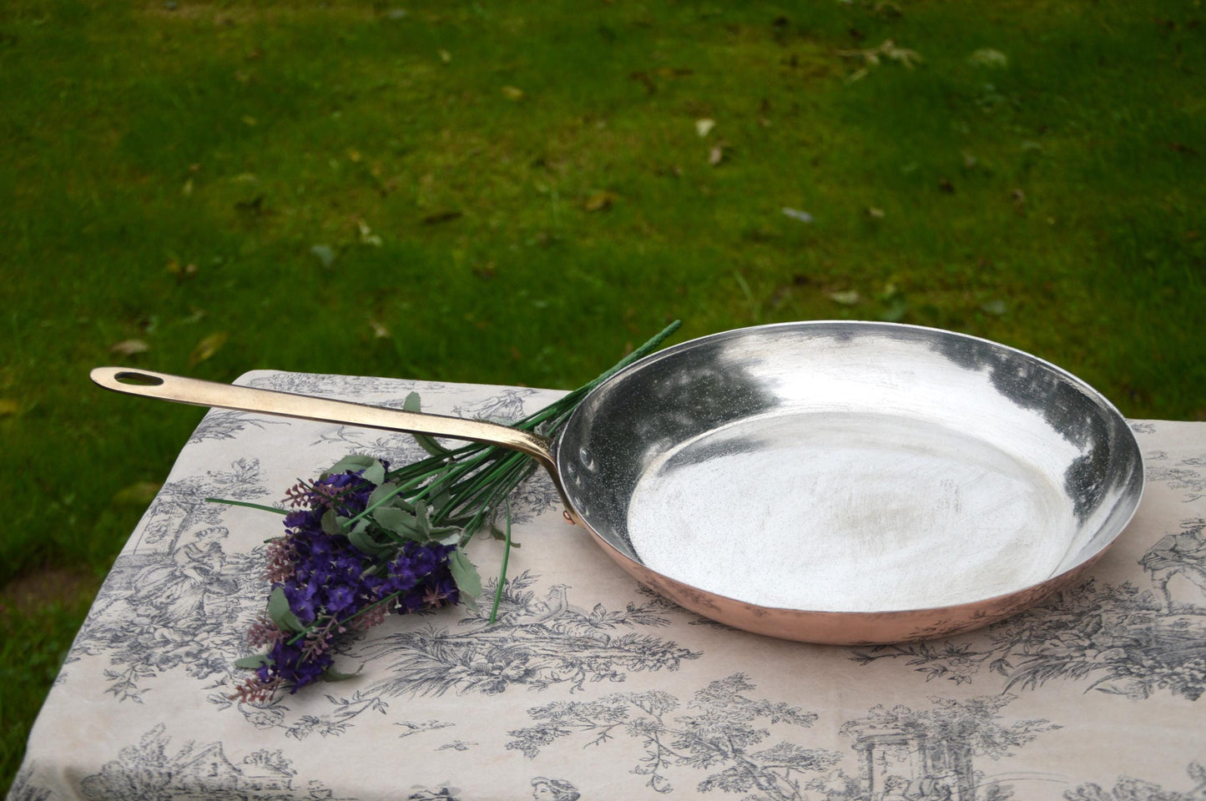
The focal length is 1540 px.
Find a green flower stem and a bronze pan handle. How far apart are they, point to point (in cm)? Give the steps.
Green flower stem: at (503, 567), depth ≈ 81.9 cm
Bronze pan handle: at (323, 410), depth ≈ 79.5 cm
Difference across the image ≈ 12.4 cm
Depth difference = 81.9 − 79.5 = 2.4 cm
Straight-line distance = √(difference across the image² + depth difference²) = √(12.4² + 2.4²) = 12.6 cm
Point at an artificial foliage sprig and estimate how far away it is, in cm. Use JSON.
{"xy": [385, 541], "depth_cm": 81.4}
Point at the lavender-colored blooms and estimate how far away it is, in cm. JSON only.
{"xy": [339, 584], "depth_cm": 77.7}
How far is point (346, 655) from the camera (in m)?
0.789
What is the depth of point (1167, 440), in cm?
93.6
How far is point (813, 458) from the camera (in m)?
0.891
